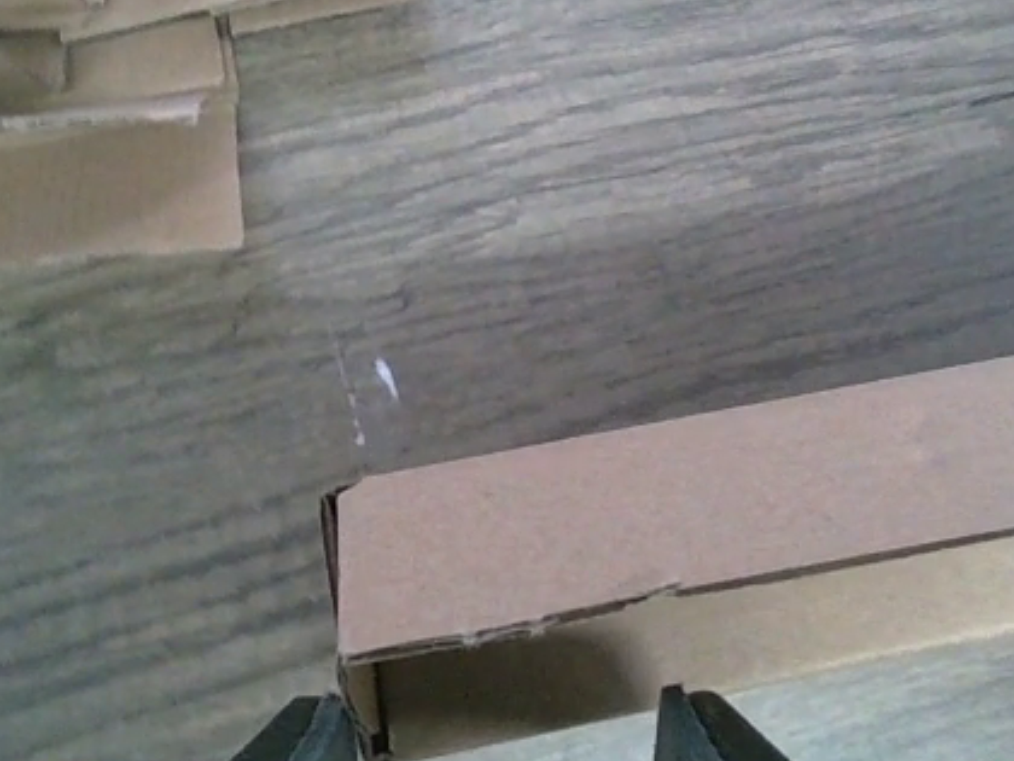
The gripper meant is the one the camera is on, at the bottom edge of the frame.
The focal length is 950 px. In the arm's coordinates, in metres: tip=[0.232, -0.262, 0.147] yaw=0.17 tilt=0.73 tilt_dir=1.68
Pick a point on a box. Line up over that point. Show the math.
Box: at (522, 590)
Spot straight below the gripper: (508, 749)
Error right in the picture ≈ 0.002 m
Error up in the picture ≈ 0.016 m
Picture right, in the arm's axes = (cos(yaw), sin(yaw)) = (cos(0.17), sin(0.17)) = (0.986, 0.169)
Picture up, in the arm's axes = (-sin(yaw), cos(yaw)) = (-0.169, 0.986)
Move = error right · picture right + error up · picture up = 0.002 · (0.986, 0.169) + 0.016 · (-0.169, 0.986) = (-0.001, 0.016) m
New position = tip + move = (0.232, -0.262) + (-0.001, 0.016) = (0.231, -0.246) m
Length of the move = √((-0.001)² + 0.016²) = 0.016 m
Lined up already (within 0.02 m)? 0.016 < 0.02, so yes
